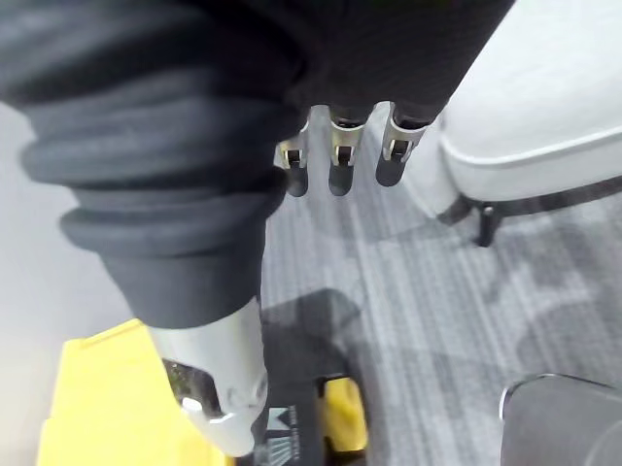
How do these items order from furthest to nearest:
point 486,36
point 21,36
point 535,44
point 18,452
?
point 18,452, point 535,44, point 486,36, point 21,36

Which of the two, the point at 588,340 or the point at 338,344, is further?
the point at 338,344

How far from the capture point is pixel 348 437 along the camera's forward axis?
0.505 meters

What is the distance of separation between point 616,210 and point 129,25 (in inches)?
25.92

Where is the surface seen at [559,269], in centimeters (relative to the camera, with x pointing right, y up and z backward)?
(40.8, -3.8, -46.4)

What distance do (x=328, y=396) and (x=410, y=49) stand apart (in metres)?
0.567

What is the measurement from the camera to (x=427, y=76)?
0.214ft

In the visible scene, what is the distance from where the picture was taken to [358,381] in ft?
1.840

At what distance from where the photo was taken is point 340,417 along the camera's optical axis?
51.6cm

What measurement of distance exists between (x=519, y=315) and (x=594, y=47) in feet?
1.307

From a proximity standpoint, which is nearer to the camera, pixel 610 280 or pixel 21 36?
pixel 21 36

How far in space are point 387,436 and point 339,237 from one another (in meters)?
0.396

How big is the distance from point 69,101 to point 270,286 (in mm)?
718

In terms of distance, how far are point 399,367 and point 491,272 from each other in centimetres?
23.2

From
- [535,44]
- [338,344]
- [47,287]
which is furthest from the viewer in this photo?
[338,344]

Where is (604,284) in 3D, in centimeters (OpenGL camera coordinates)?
(45.1, -5.8, -43.0)

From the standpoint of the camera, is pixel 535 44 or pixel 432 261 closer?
pixel 535 44

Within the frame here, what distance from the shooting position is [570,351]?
0.427 metres

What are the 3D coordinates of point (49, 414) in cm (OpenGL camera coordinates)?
(-36.1, -24.0, -41.2)

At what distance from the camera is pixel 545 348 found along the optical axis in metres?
0.443

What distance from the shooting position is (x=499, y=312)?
0.486m

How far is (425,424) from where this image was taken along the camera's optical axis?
0.485m

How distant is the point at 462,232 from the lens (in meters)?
0.553
